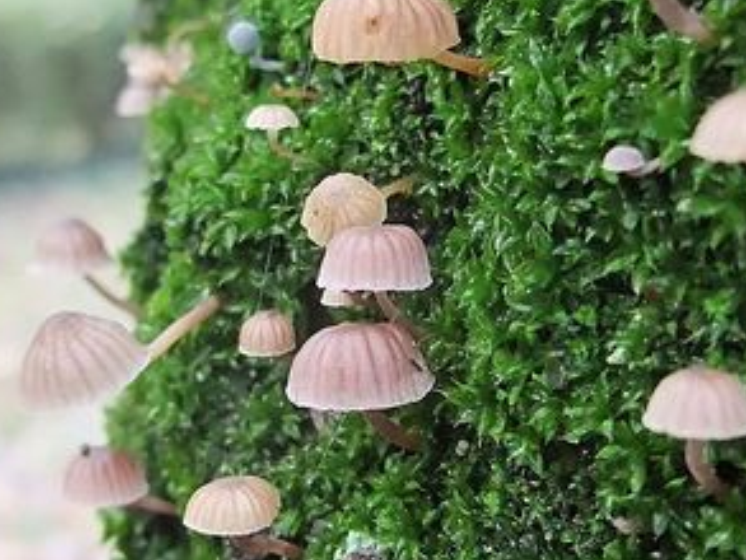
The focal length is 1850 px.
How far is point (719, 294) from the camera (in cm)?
9.8
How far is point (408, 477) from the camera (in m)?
0.11
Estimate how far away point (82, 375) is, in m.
0.12
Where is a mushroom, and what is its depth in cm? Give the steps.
Position in the image: (95, 355)
Endpoints: (21, 380), (217, 309)
Apparent size = sqrt((217 - 21)**2 + (380 - 309)**2) = 208 px
Actual size ~ 1.4 cm
Distance from the camera = focal length * actual size / apparent size = 1850 * 1.4 / 208 = 12.5 cm
